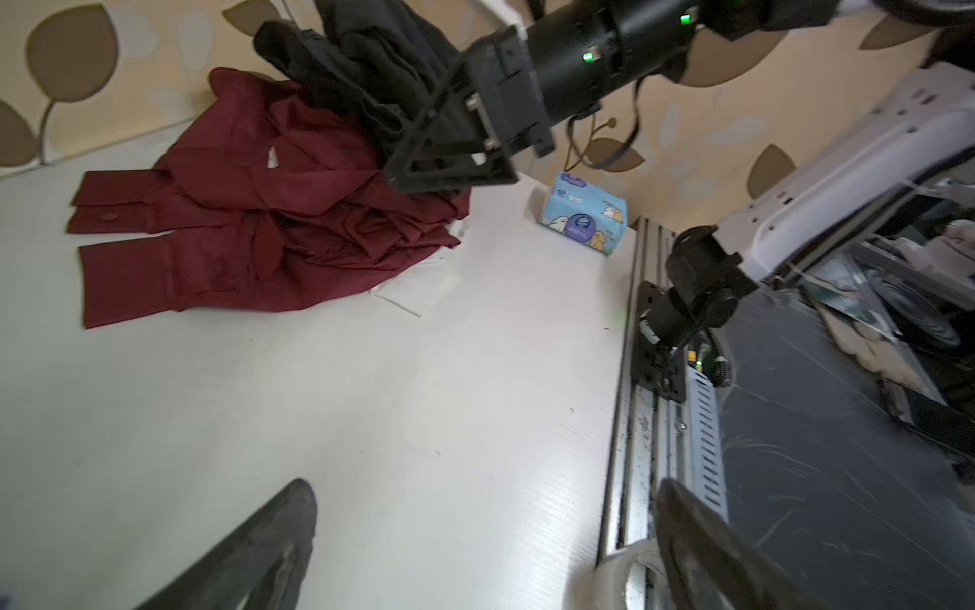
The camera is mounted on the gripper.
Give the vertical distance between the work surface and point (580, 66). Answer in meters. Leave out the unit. 0.269
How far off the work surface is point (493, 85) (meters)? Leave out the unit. 0.252
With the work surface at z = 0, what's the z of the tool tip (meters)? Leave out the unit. 0.219
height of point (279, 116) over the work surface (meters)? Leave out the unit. 0.071
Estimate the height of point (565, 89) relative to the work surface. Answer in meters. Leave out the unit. 0.257
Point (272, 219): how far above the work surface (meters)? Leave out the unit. 0.045
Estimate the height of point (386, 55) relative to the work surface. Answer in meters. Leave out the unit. 0.178
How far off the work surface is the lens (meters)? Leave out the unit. 0.320
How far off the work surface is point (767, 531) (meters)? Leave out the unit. 0.000
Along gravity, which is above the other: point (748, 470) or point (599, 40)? point (599, 40)
